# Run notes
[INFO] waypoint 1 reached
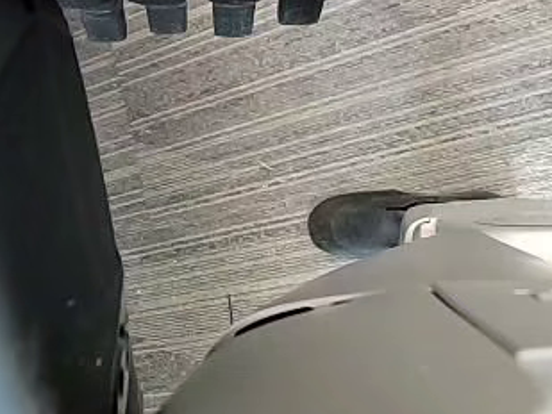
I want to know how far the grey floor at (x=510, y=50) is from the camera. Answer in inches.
The depth is 22.7 inches.
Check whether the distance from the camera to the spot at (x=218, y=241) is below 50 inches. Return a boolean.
True
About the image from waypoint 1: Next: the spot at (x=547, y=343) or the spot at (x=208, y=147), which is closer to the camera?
The spot at (x=547, y=343), it seems.
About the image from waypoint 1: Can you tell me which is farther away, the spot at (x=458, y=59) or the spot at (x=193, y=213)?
The spot at (x=193, y=213) is further.
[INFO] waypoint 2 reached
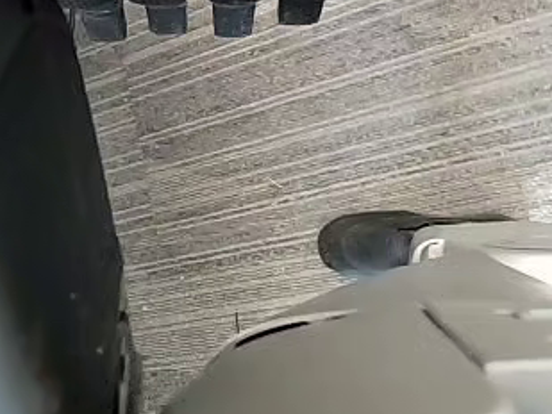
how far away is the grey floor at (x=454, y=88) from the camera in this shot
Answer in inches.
The grey floor at (x=454, y=88) sits about 23.8 inches away.
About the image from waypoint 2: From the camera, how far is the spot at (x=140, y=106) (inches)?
Around 27.8 inches.
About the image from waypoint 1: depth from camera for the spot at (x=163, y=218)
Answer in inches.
Maybe 27.6 inches.
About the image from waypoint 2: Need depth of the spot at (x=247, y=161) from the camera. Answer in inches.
26.4 inches or so.
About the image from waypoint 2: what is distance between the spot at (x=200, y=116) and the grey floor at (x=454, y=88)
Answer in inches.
About 11.7 inches apart.
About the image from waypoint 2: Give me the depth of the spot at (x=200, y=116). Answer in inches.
Approximately 27.0 inches.
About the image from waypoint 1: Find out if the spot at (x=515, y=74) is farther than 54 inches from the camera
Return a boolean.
False
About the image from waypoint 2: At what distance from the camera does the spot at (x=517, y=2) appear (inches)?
Somewhere near 22.9 inches.
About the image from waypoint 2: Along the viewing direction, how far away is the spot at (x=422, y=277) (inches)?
It's about 5.9 inches away.
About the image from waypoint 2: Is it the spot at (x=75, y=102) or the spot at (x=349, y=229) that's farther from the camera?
That would be the spot at (x=349, y=229).
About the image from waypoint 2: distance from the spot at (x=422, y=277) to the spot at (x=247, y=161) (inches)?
They're about 21.0 inches apart.
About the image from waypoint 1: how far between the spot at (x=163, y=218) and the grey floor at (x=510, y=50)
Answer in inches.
Approximately 17.3 inches.
